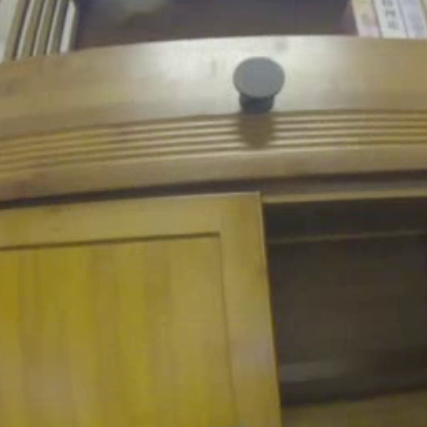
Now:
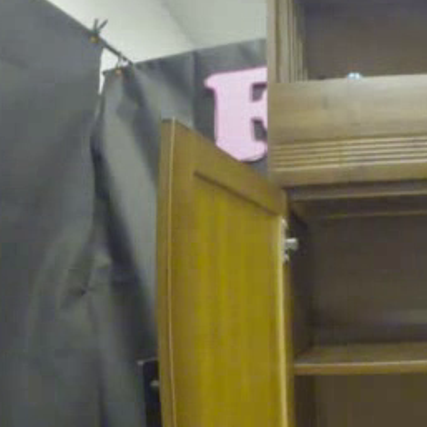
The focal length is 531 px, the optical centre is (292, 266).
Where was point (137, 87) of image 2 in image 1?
out of view
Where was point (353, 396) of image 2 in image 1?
out of view
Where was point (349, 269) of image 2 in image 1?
hidden
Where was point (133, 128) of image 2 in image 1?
out of view
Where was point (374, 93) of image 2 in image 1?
[74, 72]
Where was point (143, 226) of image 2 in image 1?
out of view
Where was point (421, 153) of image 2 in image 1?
[124, 151]
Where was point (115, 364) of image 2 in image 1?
out of view
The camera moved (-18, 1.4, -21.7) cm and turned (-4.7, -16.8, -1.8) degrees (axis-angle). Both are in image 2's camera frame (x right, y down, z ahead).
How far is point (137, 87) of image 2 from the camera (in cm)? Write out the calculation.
Match in image 1: out of view, so can't triangulate
Estimated depth: about 176.1 cm
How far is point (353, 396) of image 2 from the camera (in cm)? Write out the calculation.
Match in image 1: out of view, so can't triangulate
Estimated depth: about 102.3 cm
